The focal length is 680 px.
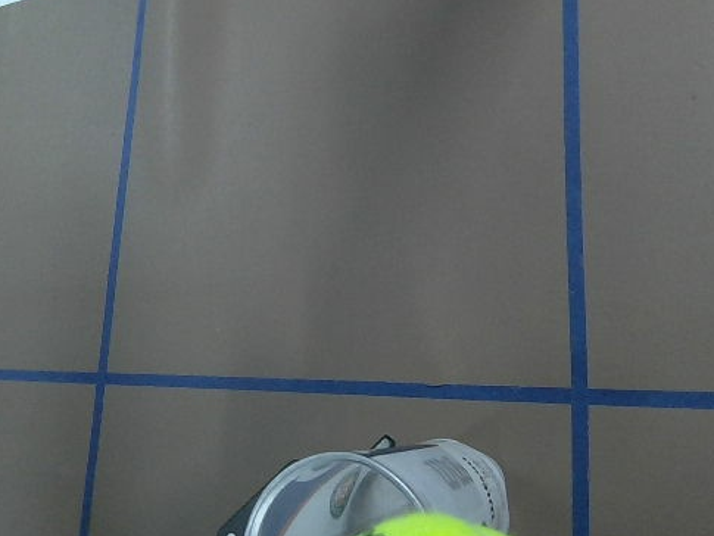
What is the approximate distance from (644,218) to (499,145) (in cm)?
11.0

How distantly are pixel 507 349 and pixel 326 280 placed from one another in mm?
148

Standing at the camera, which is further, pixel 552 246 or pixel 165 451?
pixel 165 451

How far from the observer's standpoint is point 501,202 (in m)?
0.466

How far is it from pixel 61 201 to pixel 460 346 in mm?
425

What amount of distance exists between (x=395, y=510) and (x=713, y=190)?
0.274 metres

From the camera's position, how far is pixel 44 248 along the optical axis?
65.7 centimetres

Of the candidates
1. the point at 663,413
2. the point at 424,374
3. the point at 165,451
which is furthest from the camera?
the point at 165,451

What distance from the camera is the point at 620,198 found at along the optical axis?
0.432 metres

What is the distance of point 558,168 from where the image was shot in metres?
0.453

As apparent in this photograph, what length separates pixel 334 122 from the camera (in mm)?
539

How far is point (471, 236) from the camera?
471mm

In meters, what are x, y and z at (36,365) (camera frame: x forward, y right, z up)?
(0.633, -0.298, -0.091)

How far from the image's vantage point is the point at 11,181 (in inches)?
27.52

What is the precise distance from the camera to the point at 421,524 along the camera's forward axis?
13.8 centimetres

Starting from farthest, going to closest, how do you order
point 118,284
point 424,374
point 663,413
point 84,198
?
point 84,198
point 118,284
point 424,374
point 663,413

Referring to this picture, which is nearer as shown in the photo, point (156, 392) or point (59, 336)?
point (156, 392)

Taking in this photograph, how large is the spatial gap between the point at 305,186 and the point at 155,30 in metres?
0.243

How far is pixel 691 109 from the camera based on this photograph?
0.424m

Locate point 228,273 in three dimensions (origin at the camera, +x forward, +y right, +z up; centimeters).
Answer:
(55.6, -10.4, -0.4)

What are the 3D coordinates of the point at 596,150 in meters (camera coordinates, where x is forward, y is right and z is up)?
(0.444, 0.157, 0.076)

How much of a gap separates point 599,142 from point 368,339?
206 mm

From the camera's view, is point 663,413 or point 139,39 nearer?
point 663,413
